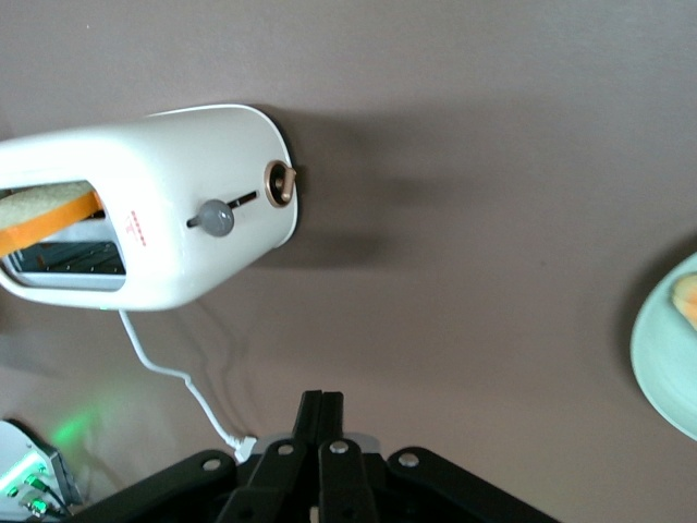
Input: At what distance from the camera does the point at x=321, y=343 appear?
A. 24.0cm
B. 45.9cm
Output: B. 45.9cm
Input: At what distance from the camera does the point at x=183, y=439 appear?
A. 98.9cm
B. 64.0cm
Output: B. 64.0cm
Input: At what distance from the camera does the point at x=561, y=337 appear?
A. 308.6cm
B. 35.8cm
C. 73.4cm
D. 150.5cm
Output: B. 35.8cm
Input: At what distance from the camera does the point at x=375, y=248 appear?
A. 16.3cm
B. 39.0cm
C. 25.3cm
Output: B. 39.0cm
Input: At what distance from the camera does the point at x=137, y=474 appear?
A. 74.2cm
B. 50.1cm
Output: A. 74.2cm
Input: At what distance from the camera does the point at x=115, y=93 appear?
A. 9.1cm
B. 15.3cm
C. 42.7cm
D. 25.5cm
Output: C. 42.7cm
